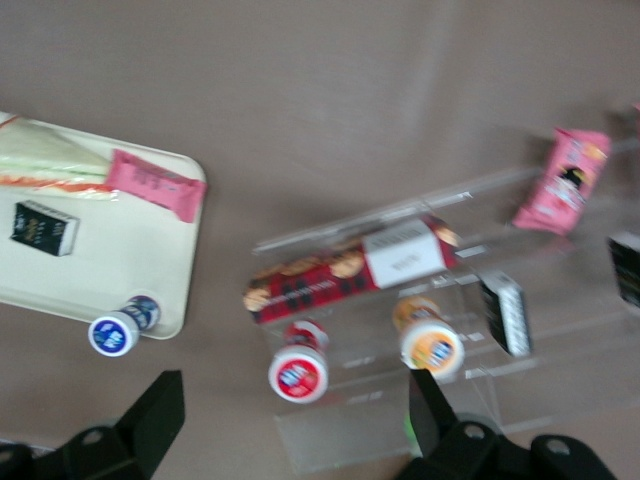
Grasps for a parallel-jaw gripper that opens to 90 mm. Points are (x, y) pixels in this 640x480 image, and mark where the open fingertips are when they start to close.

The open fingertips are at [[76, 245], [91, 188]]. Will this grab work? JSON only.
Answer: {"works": false, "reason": "finger_hits_object"}

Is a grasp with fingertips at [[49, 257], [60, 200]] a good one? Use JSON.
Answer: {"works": true}

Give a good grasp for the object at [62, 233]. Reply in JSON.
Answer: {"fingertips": [[40, 254], [58, 198]]}

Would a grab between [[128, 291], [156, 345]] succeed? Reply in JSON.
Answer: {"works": false, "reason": "slips"}

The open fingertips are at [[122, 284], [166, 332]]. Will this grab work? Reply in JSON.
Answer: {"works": false, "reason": "slips"}

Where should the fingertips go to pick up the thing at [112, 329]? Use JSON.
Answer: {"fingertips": [[104, 304], [142, 348]]}

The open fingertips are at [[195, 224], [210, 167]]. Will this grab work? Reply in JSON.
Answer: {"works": false, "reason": "off_balance"}

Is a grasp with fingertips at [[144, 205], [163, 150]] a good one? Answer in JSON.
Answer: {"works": true}

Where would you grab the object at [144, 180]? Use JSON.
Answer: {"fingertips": [[151, 205], [167, 155]]}

